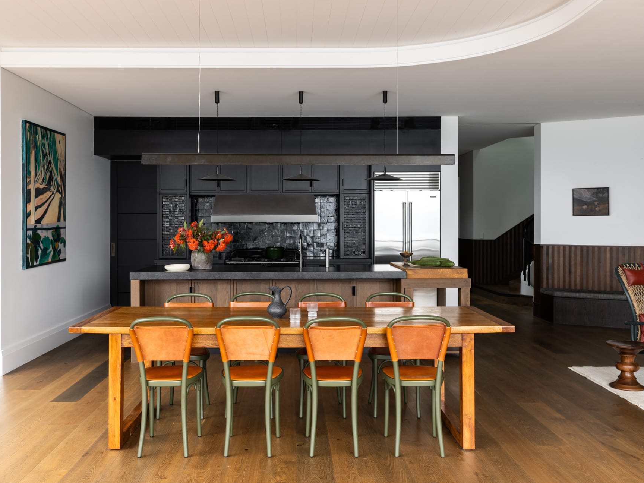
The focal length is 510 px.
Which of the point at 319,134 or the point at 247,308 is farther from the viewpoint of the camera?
the point at 319,134

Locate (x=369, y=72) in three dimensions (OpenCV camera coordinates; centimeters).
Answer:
(45, -158, 474)

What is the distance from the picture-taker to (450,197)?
688 centimetres

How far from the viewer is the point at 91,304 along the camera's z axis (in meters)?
6.67

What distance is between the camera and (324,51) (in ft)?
15.0

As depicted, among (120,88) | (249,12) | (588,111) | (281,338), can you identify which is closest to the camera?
(281,338)

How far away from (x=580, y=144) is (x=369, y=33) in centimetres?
443

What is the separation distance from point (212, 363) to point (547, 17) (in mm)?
4204

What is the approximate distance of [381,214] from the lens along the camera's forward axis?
22.5ft

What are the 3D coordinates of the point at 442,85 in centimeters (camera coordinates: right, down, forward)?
(124, -160, 522)

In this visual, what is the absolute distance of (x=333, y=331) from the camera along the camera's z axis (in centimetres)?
297

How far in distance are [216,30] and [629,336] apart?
587 cm

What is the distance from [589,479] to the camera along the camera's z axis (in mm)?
2750

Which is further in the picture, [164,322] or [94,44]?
[94,44]

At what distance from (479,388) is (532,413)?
0.61 m

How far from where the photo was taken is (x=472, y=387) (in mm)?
3172

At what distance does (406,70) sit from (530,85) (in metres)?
1.44

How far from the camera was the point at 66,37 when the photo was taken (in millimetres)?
4258

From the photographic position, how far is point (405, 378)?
3.11 meters

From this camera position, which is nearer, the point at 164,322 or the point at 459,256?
the point at 164,322

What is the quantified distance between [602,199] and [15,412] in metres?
7.37

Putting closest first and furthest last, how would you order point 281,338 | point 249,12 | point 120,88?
point 281,338
point 249,12
point 120,88

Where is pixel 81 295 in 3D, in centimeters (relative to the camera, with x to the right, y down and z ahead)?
(-306, 69, 633)
